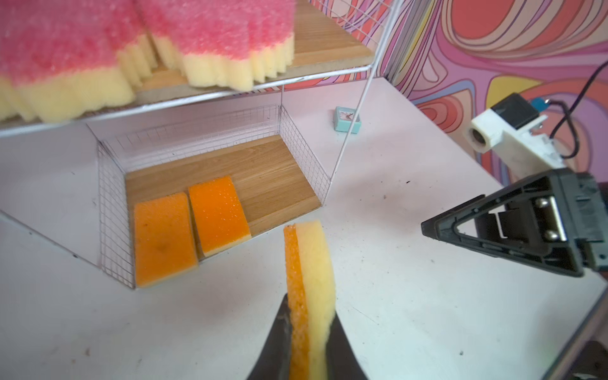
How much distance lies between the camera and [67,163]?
0.373 metres

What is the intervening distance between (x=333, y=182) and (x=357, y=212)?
77mm

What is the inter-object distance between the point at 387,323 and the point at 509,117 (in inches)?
11.03

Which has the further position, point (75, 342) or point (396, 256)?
point (396, 256)

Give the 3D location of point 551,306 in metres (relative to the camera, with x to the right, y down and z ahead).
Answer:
(0.421, 0.193, 0.364)

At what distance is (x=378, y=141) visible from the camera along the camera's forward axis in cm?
54.0

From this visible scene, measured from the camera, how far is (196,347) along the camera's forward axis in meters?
0.261

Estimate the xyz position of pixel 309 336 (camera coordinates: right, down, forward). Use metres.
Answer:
(0.001, 0.048, 0.073)

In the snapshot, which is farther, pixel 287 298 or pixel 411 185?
pixel 411 185

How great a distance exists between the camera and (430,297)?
341mm

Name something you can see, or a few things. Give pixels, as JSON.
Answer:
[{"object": "orange-and-yellow sponge", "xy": [313, 263]}]

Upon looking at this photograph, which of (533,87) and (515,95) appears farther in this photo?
(533,87)

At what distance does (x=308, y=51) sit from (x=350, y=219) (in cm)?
28.2

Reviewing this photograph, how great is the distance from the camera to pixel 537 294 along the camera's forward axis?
372 mm

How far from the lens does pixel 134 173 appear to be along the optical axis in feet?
1.213

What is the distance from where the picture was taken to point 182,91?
14.1cm

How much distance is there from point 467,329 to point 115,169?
635 millimetres

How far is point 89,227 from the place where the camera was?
0.321m
